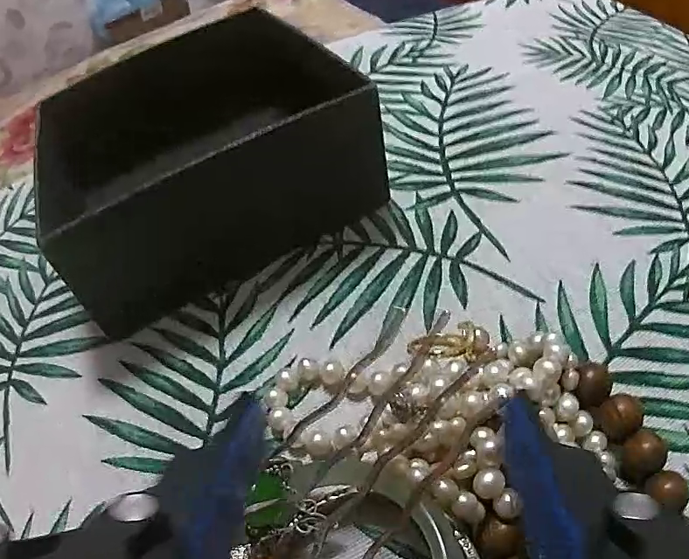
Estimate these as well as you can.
### how far away is the silver hairpin at (377, 417) from the camera in this shot
A. 42.2 centimetres
B. 30.0 centimetres
C. 21.4 centimetres
D. 15.2 centimetres
D

### how far away is the open black box at (202, 163) from the camera in this shot
A. 23.7 centimetres
B. 16.5 centimetres
B

### how far away is the spot at pixel (40, 484) from the camera in this shot
A. 5.9 centimetres
B. 15.9 centimetres
C. 9.7 centimetres
D. 26.0 centimetres
B

